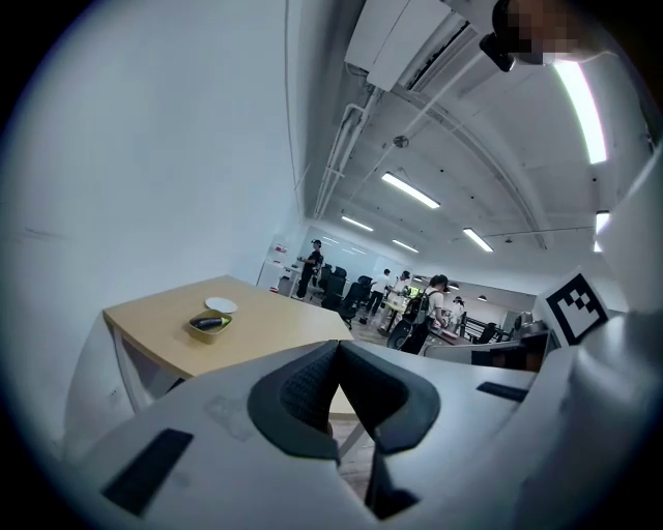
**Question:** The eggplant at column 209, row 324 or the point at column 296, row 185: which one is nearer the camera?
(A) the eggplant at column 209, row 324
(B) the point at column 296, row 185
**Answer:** (A)

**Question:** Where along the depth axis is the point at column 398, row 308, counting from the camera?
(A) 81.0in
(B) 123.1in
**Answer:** (B)

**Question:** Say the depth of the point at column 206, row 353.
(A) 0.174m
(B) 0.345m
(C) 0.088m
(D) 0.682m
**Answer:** (B)

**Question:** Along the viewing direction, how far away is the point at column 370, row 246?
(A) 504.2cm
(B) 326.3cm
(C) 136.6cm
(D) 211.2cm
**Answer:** (A)

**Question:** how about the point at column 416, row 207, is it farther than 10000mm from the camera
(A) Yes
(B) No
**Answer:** (B)

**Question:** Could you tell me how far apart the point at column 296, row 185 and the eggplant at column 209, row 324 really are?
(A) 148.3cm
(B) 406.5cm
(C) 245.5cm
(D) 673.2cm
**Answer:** (C)

